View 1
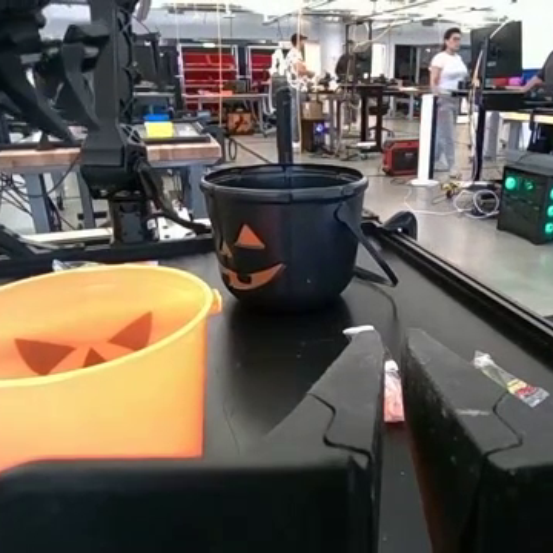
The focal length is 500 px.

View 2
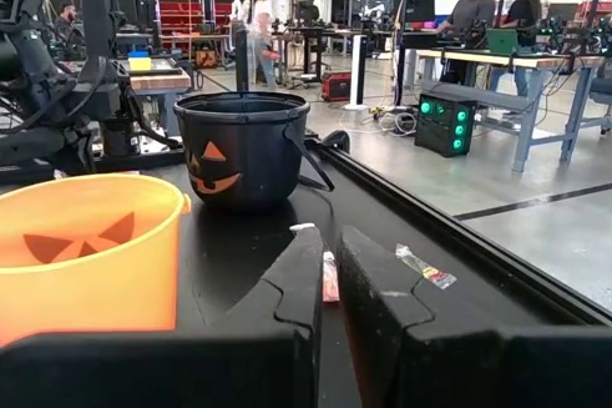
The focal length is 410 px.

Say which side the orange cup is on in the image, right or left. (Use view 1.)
left
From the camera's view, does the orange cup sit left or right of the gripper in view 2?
left
